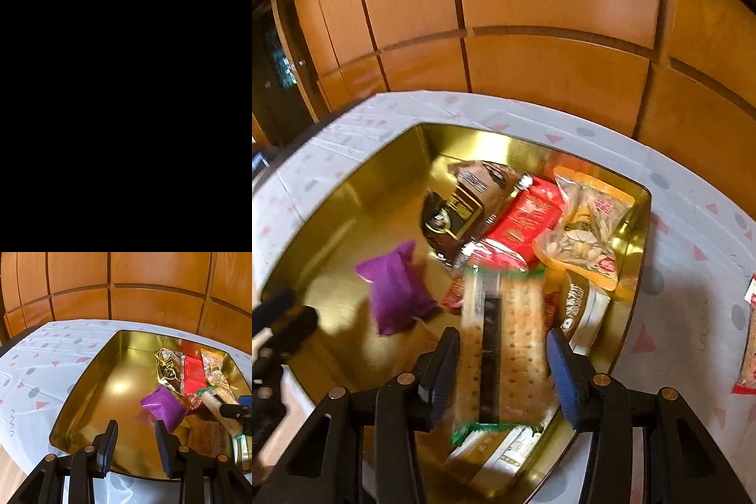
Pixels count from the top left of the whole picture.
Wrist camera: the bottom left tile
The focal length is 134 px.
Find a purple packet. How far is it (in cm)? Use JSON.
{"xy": [162, 408], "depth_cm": 17.1}
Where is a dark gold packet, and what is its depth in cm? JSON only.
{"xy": [168, 368], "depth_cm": 22.9}
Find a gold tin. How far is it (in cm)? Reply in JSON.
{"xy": [87, 388], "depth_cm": 19.8}
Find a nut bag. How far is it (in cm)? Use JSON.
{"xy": [213, 368], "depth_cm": 24.5}
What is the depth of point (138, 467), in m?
0.144
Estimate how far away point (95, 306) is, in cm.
50.1
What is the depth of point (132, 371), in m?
0.267
